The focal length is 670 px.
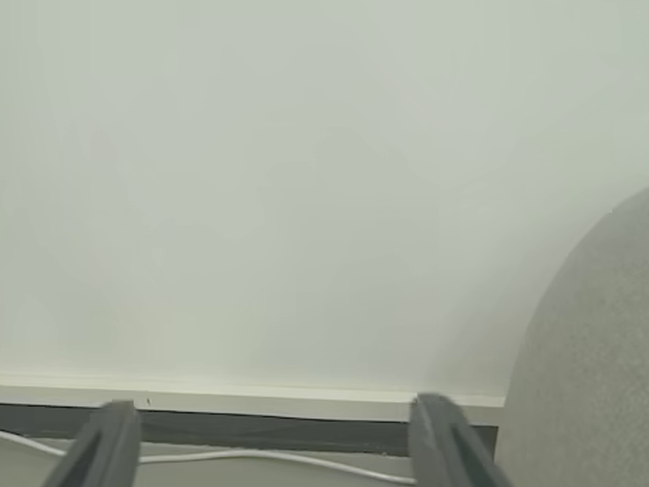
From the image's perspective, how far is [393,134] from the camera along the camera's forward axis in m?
0.500

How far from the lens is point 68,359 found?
0.625 meters

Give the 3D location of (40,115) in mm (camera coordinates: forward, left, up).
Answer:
(510, 214, 96)

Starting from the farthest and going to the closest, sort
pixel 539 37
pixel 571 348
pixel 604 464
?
pixel 539 37
pixel 571 348
pixel 604 464

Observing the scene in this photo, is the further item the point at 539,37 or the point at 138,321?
the point at 138,321

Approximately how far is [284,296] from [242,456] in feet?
0.583

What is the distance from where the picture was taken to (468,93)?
483mm

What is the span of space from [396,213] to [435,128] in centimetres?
6.8

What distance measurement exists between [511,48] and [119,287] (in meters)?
0.357

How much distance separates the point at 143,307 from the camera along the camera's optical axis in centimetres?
58.9

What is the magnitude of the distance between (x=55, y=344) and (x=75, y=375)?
0.040m

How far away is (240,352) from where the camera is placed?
606 millimetres

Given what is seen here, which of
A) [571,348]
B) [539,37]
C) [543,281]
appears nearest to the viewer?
[571,348]

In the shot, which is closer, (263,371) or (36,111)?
(36,111)

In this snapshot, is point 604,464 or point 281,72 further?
point 281,72

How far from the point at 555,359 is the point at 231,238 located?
0.963 ft

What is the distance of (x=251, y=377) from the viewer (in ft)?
2.030

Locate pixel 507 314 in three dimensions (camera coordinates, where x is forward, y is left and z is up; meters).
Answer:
(0.566, -0.149, -0.059)

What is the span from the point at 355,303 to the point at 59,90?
0.923 ft

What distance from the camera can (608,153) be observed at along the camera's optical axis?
0.496 meters

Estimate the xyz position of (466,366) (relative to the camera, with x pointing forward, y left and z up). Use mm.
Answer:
(595, -124, -108)

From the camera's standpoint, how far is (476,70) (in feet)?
1.559

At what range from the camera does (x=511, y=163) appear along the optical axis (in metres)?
0.504
